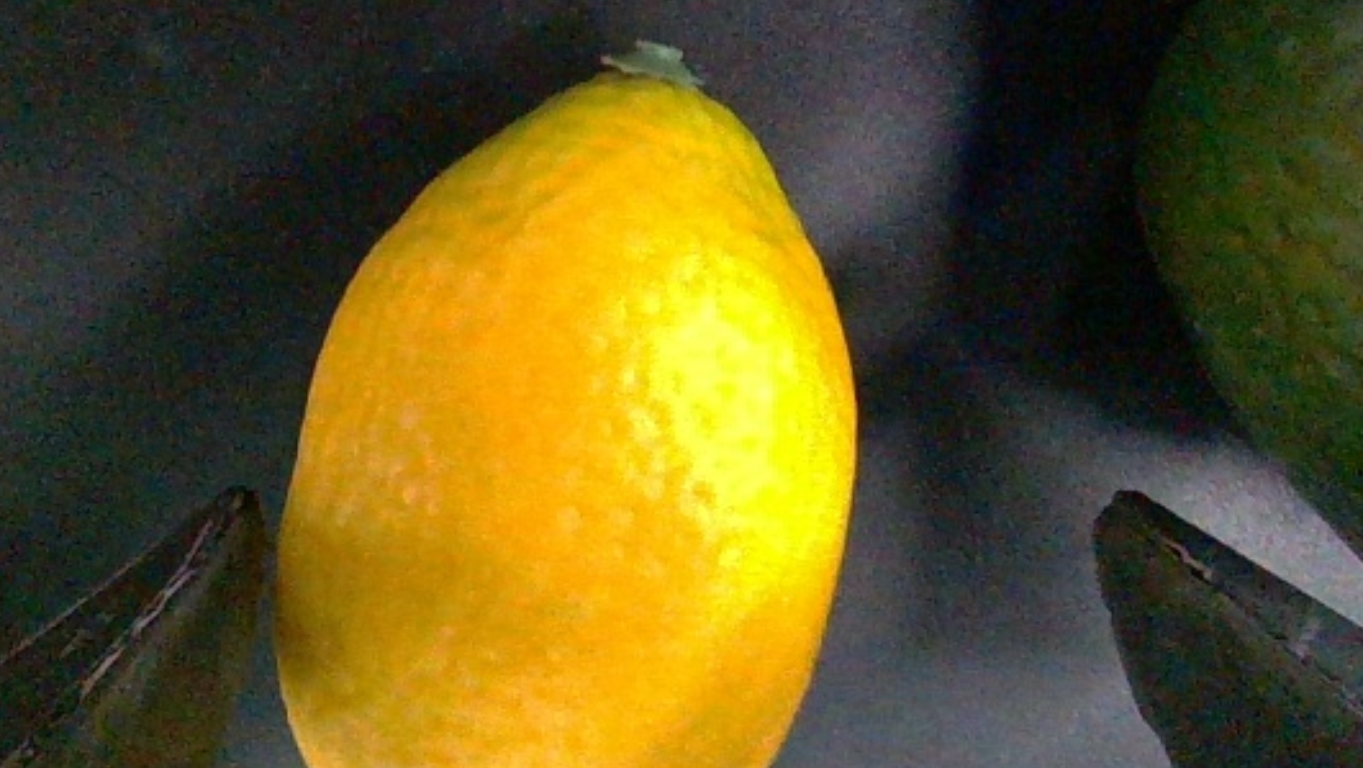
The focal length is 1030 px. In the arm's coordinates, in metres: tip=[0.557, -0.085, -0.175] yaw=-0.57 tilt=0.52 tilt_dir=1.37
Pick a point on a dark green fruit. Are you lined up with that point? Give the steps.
Dark green fruit: pixel (1292, 237)
Going straight down, the gripper lands at: (668, 529)
Gap right in the image ≈ 0.051 m
Gap up in the image ≈ 0.029 m
Image right, in the arm's axes = (cos(yaw), sin(yaw)) = (cos(-0.57), sin(-0.57)) = (0.842, -0.540)
Image up, in the arm's axes = (-sin(yaw), cos(yaw)) = (0.540, 0.842)
Move = gap right * image right + gap up * image up = 0.051 * (0.842, -0.540) + 0.029 * (0.540, 0.842) = (0.059, -0.003) m
Target = tip + move = (0.557, -0.085) + (0.059, -0.003) = (0.616, -0.088) m
Distance to move = sqrt(0.059^2 + (-0.003)^2) = 0.059 m
Lined up (within 0.02 m)? 0.059 >= 0.02, so no
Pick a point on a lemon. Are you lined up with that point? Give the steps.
Lemon: pixel (568, 491)
Going straight down, the gripper lands at: (668, 529)
Gap right in the image ≈ -0.005 m
Gap up in the image ≈ 0.008 m
Image right, in the arm's axes = (cos(yaw), sin(yaw)) = (cos(-0.57), sin(-0.57)) = (0.842, -0.540)
Image up, in the arm's axes = (-sin(yaw), cos(yaw)) = (0.540, 0.842)
Move = gap right * image right + gap up * image up = -0.005 * (0.842, -0.540) + 0.008 * (0.540, 0.842) = (0.000, 0.009) m
Target = tip + move = (0.557, -0.085) + (0.000, 0.009) = (0.557, -0.076) m
Distance to move = sqrt(0.000^2 + 0.009^2) = 0.009 m
Lined up (within 0.02 m)? 0.009 < 0.02, so yes
